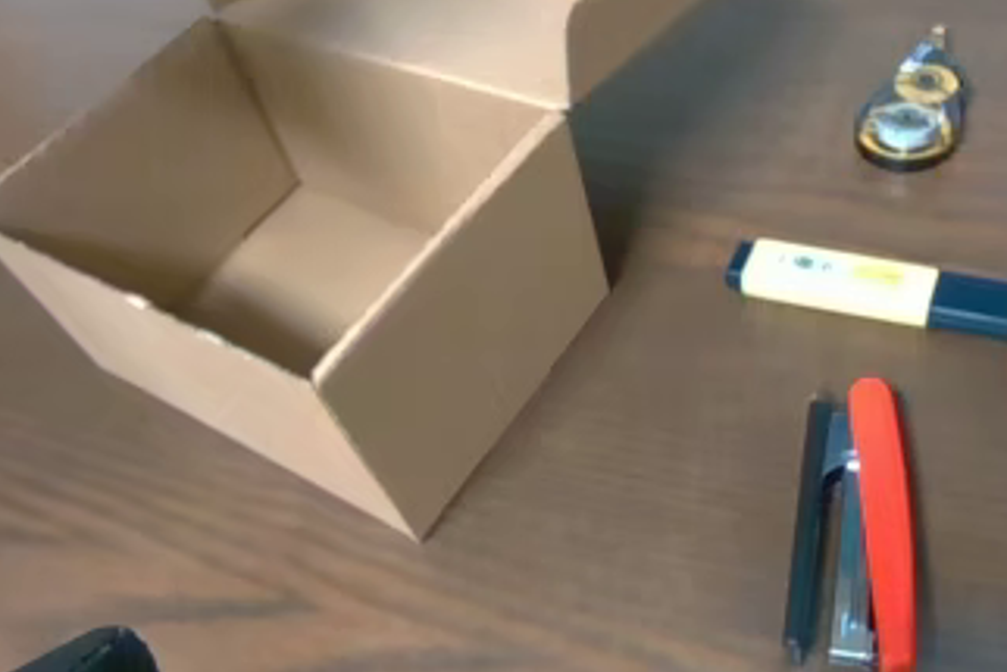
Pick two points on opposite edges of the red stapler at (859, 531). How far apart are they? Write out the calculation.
True size ≈ 3.8 cm
Opposite edges: (799, 531), (911, 531)
Apparent size = 911 - 799 = 112 px
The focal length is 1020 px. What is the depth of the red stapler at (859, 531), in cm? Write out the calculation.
Distance from the camera = focal length × true size / apparent size = 1020 × 3.8 / 112 = 34.6 cm
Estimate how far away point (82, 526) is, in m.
0.403
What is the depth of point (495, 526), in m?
0.373
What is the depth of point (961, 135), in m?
0.462
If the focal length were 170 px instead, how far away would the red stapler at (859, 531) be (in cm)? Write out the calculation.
Distance from the camera = focal length × true size / apparent size = 170 × 3.8 / 112 = 5.8 cm
